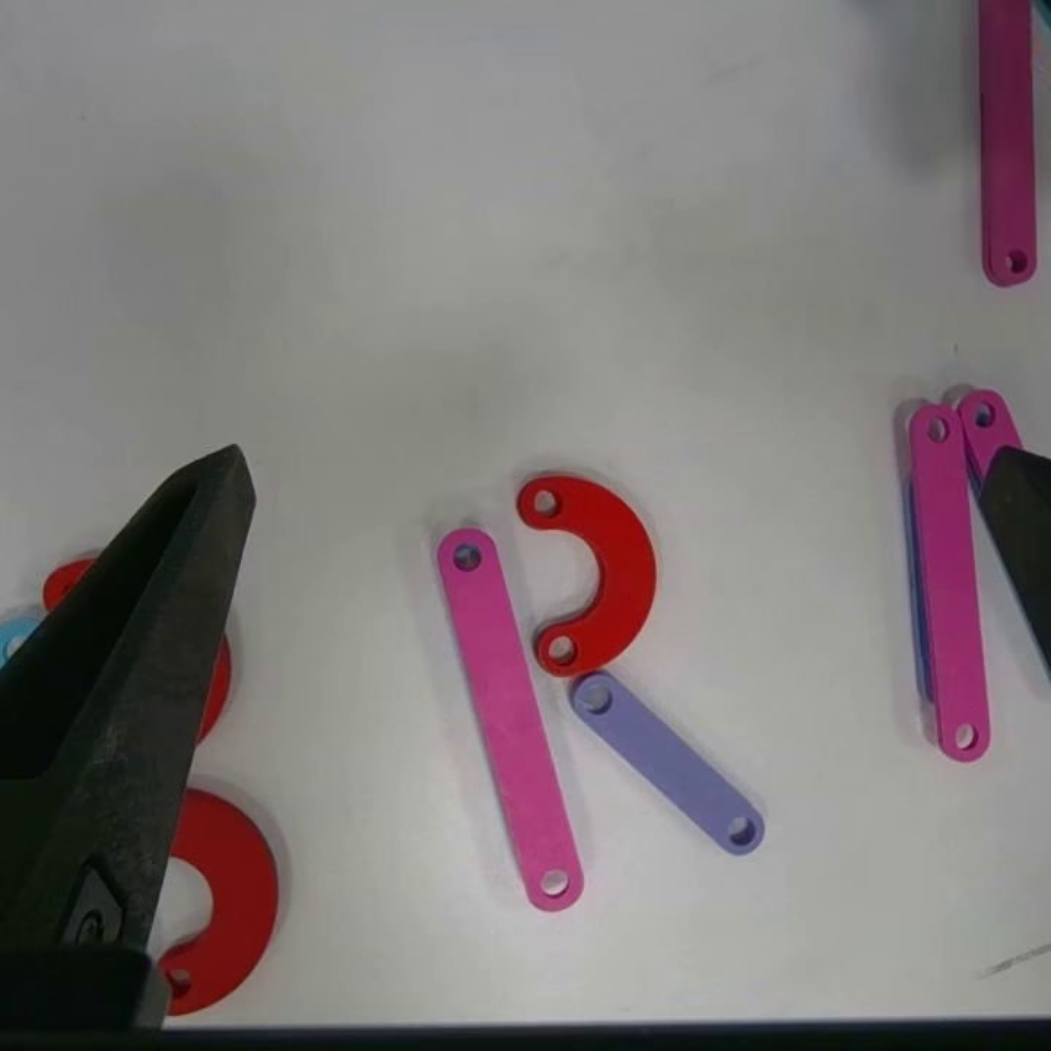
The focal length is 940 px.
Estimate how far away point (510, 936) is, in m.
0.322
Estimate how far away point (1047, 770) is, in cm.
35.8
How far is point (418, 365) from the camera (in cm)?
32.0
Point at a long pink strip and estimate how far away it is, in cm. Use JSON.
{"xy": [940, 476], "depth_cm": 34.1}
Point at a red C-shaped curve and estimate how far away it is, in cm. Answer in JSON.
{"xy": [570, 505], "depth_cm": 32.3}
